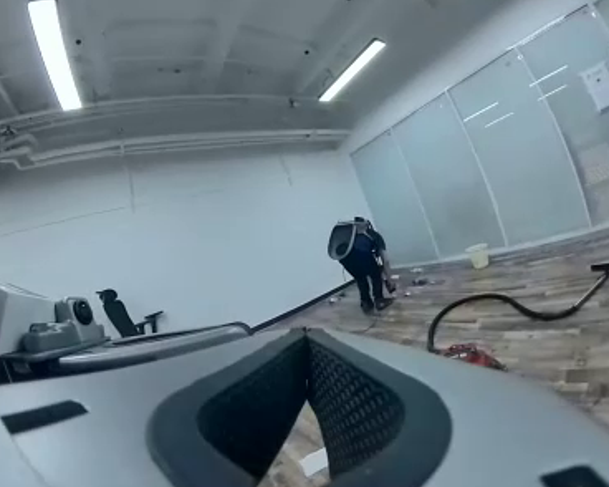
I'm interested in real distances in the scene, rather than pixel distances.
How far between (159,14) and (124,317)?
11.870 ft

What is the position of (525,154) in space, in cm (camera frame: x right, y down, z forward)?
(278.7, -104.0, 239.9)

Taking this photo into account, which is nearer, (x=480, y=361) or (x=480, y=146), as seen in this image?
(x=480, y=361)

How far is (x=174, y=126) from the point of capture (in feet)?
10.858

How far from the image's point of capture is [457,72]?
8.819 feet

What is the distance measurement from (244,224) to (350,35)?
325.9cm

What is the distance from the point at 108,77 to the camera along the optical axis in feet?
7.466

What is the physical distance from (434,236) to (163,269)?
416.5cm

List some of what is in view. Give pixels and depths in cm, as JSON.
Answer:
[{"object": "hose", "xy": [512, 302], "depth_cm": 173.6}]

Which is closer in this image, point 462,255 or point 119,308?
point 119,308

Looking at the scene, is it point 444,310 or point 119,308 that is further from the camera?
point 119,308

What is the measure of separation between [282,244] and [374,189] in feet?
6.854

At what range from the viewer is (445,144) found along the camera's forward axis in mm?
3242

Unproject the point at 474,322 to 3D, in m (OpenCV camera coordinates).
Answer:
(1.377, 0.673, 1.801)

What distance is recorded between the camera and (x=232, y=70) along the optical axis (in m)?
3.304

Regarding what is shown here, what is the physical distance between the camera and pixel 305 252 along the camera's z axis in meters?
4.290

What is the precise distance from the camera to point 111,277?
279.0 centimetres

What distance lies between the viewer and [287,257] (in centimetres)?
411.3
